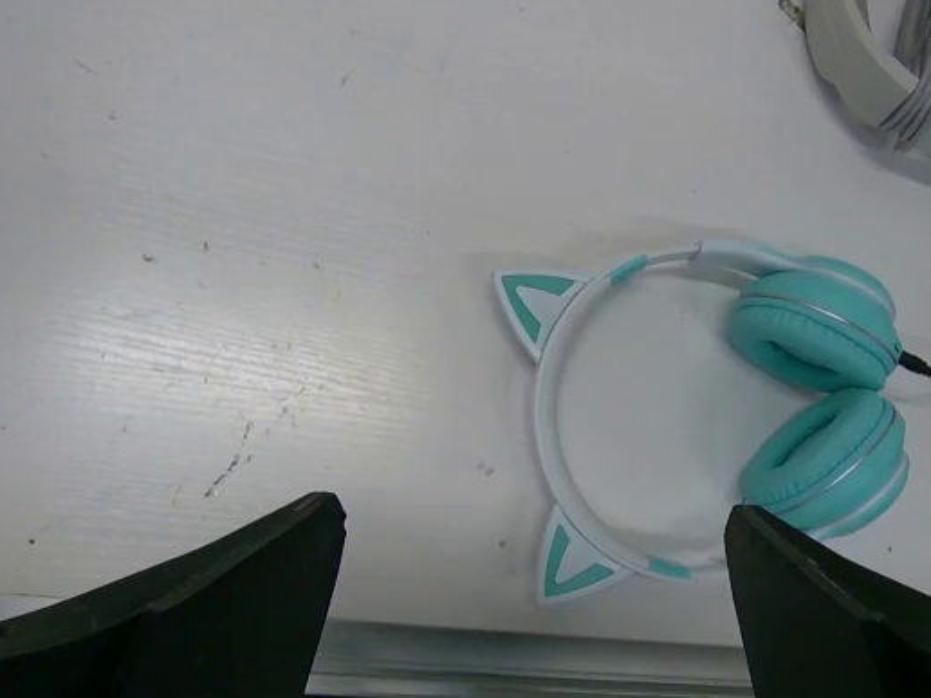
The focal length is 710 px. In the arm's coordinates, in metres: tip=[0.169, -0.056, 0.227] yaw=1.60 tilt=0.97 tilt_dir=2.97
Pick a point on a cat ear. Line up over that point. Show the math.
Cat ear: at (533, 296)
Spot straight below the gripper: (425, 488)
Offset right in the image ≈ 0.049 m
Offset up in the image ≈ 0.098 m
Image right, in the arm's axes = (cos(yaw), sin(yaw)) = (cos(1.60), sin(1.60)) = (-0.029, 1.000)
Image up, in the arm's axes = (-sin(yaw), cos(yaw)) = (-1.000, -0.029)
Move = offset right · image right + offset up · image up = 0.049 · (-0.029, 1.000) + 0.098 · (-1.000, -0.029) = (-0.099, 0.046) m
Goal = tip + move = (0.169, -0.056) + (-0.099, 0.046) = (0.070, -0.010) m
Length of the move = √((-0.099)² + 0.046²) = 0.109 m
Lined up before moving (within 0.02 m)? 0.109 ≥ 0.02, so no
